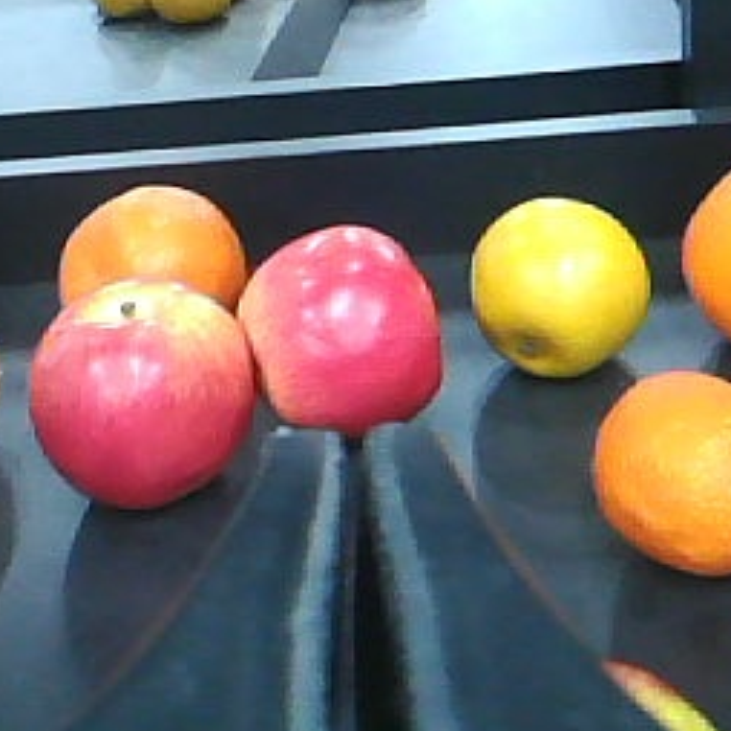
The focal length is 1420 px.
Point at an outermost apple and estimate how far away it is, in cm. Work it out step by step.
Pixel: (139, 375)
Opposite edges: (142, 280), (142, 507)
Size in pixels = 507 - 280 = 227 px
True size: about 9.7 cm
Distance = focal length * true size / size in pixels = 1420 * 9.7 / 227 = 60.7 cm
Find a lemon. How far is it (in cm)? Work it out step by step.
Pixel: (556, 269)
Opposite edges: (473, 286), (648, 286)
Size in pixels = 648 - 473 = 175 px
True size: about 8.1 cm
Distance = focal length * true size / size in pixels = 1420 * 8.1 / 175 = 65.7 cm
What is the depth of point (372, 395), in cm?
61.1
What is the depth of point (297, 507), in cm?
10.0
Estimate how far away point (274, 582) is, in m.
0.09
